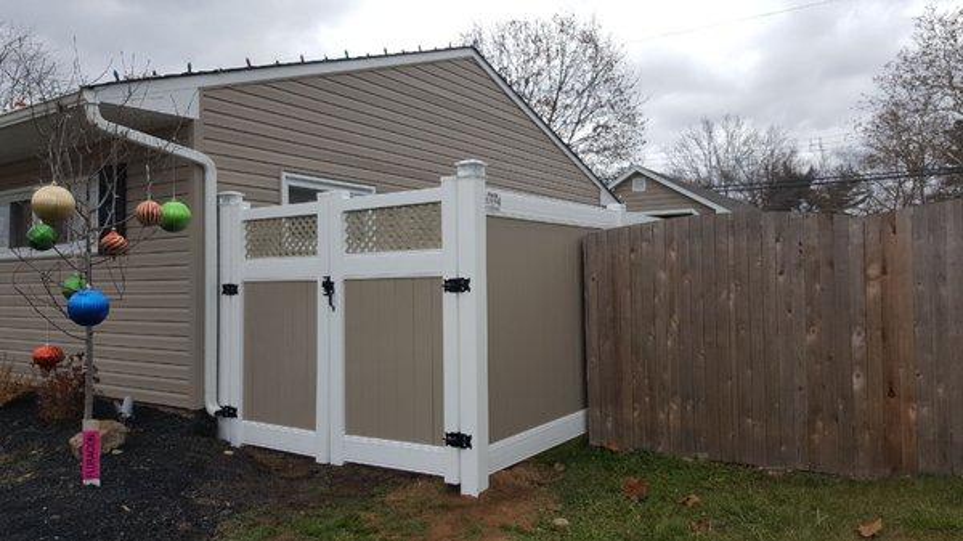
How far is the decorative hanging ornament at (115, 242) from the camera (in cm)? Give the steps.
Edges: (99, 243), (129, 243)
Physical size ≈ 20.9 cm
Apparent size = 129 - 99 = 30 px
Focal length ≈ 740 px
Distance from the camera = focal length · physical size / apparent size = 740 · 20.9 / 30 = 515.5 cm
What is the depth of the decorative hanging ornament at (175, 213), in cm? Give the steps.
Edges: (175, 199), (175, 232)
Physical size ≈ 23.3 cm
Apparent size = 232 - 199 = 33 px
Distance from the camera = focal length · physical size / apparent size = 740 · 23.3 / 33 = 522.5 cm
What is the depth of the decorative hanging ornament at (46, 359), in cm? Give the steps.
Edges: (31, 357), (64, 357)
Physical size ≈ 25.2 cm
Apparent size = 64 - 31 = 33 px
Distance from the camera = focal length · physical size / apparent size = 740 · 25.2 / 33 = 565.1 cm
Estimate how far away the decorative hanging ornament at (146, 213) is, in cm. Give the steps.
Edges: (148, 199), (148, 226)
Physical size ≈ 18.7 cm
Apparent size = 226 - 199 = 27 px
Distance from the camera = focal length · physical size / apparent size = 740 · 18.7 / 27 = 512.5 cm
